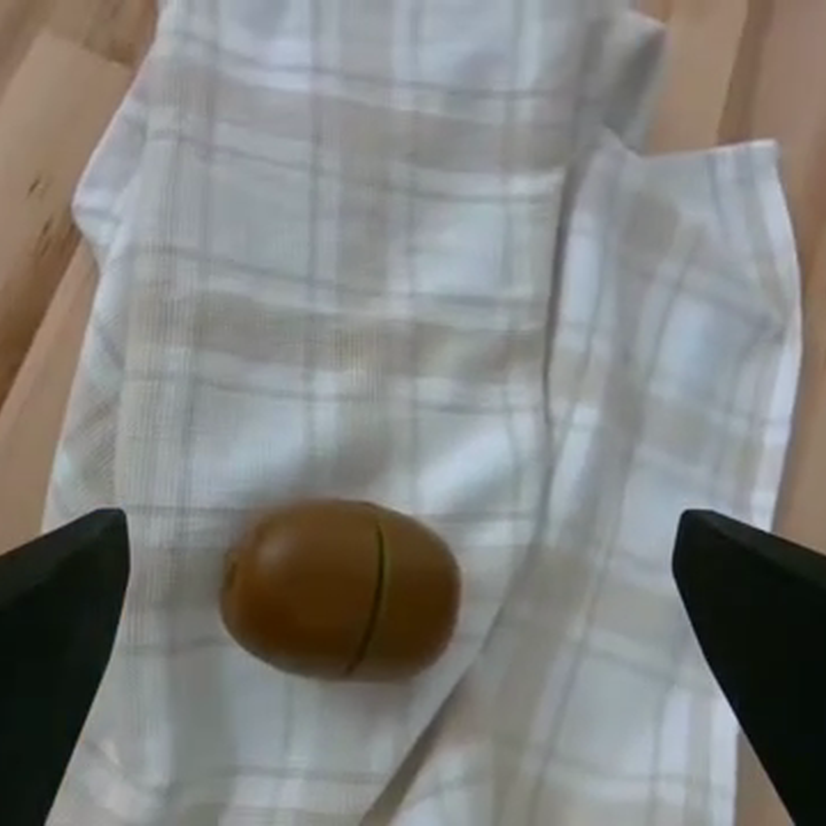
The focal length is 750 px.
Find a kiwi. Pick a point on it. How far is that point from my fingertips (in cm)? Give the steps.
Where the fingertips would meet: pixel (420, 549), depth ≈ 11.0 cm
Kiwi: pixel (340, 590), depth ≈ 18.6 cm
Ahead = object depth - fingertip depth = 18.6 - 11.0 = 7.6 cm
Right of the fingertips ≈ -1.3 cm
Down from the fingertips ≈ 2.4 cm
Straight-line distance = √(ahead² + right² + down²) = √(7.6² + (-1.3)² + 2.4²) = 8.1 cm
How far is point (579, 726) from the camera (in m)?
0.25
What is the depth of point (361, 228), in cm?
25.5
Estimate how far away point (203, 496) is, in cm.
21.4
